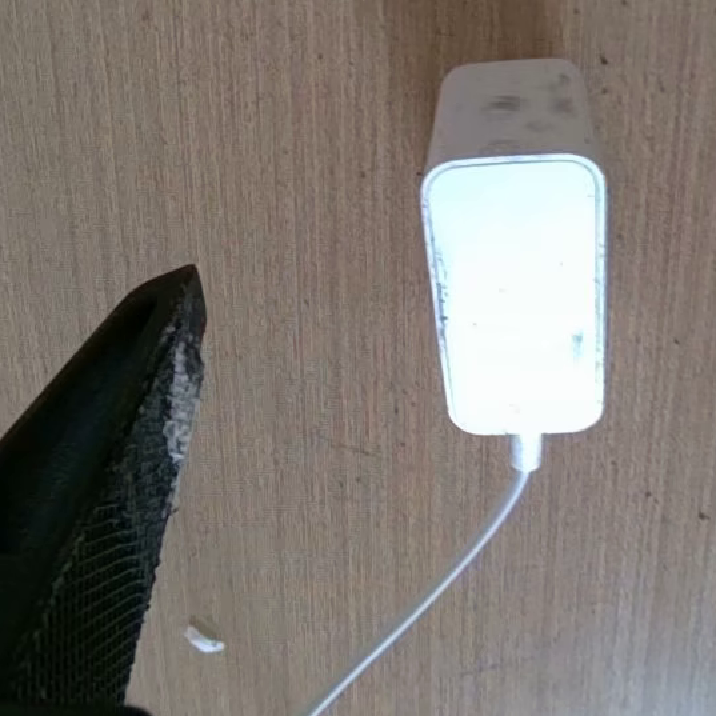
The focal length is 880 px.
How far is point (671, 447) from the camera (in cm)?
20.4
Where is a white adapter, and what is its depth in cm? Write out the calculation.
Pixel: (515, 187)
Endpoints: (427, 246), (604, 246)
Apparent size = 604 - 427 = 177 px
Physical size ≈ 2.6 cm
Distance = focal length × physical size / apparent size = 880 × 2.6 / 177 = 12.9 cm
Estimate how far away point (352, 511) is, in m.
0.216
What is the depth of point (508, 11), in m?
0.177
